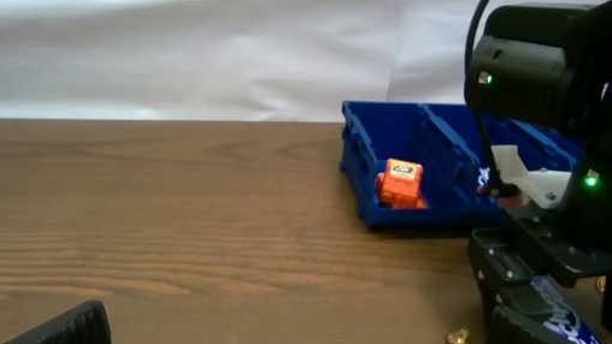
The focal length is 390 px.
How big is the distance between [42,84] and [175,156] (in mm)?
246

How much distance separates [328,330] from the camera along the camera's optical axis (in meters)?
0.29

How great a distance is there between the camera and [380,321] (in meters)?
0.30

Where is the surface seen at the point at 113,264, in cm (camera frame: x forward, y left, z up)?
(33.0, 16.8, -8.1)

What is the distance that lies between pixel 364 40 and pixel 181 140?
0.966ft

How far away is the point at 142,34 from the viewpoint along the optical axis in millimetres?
531

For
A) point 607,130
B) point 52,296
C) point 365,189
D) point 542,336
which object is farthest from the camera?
point 365,189

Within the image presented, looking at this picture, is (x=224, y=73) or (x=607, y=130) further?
(x=224, y=73)

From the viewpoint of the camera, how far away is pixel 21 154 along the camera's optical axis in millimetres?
479

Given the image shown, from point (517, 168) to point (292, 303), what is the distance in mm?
203

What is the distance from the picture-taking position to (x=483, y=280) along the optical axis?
0.28 meters

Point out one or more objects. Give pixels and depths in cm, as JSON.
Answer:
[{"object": "orange candy", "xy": [401, 184], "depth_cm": 39.3}]

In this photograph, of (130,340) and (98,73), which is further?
(98,73)

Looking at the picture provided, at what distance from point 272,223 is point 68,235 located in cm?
19.7

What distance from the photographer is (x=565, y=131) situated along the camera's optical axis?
8.89 inches

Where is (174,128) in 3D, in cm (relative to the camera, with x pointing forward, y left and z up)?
(57.5, 19.7, 6.5)

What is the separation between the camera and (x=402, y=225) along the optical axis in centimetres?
39.3

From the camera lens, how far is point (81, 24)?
51.8 cm
